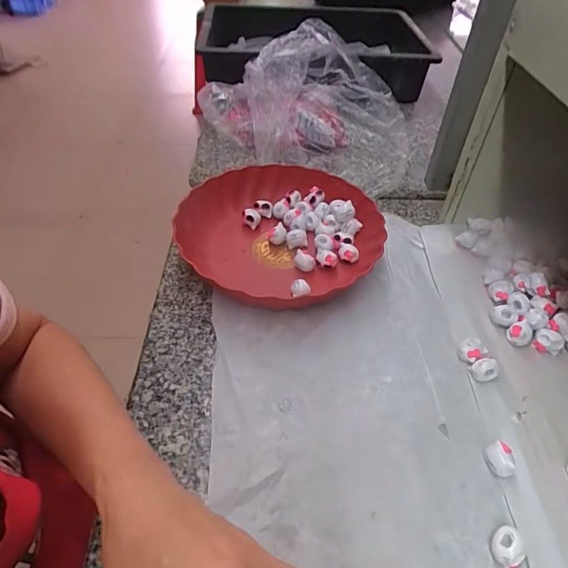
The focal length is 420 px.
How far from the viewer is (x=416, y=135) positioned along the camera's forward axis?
0.756m

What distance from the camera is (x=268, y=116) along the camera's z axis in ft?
2.007

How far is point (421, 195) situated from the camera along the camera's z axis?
0.632m

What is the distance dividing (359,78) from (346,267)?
1.232ft

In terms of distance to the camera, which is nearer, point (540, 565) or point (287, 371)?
point (540, 565)

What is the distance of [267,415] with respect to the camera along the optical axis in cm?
37.6

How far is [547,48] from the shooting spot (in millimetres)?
390

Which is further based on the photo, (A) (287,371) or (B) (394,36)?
(B) (394,36)

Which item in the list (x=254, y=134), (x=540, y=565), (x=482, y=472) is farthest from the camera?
(x=254, y=134)

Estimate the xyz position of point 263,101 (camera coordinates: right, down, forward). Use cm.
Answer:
(-3.1, -27.2, 62.1)

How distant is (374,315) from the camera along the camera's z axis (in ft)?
1.503

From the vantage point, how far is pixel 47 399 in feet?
0.939

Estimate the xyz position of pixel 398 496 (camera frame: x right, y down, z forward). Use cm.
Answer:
(9.0, 16.7, 32.7)

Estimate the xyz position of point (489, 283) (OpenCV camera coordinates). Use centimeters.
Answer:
(23.0, 0.0, 46.5)

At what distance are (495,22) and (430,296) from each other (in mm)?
332

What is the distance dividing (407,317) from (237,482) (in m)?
0.247

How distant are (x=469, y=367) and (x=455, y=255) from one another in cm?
15.8

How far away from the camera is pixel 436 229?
1.785 feet

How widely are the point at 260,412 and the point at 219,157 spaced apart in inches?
17.54

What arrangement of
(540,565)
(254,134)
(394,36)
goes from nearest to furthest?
(540,565)
(254,134)
(394,36)

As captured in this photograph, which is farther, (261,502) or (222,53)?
(222,53)

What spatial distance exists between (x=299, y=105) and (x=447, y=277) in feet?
1.172

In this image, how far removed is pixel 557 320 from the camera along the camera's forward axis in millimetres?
416
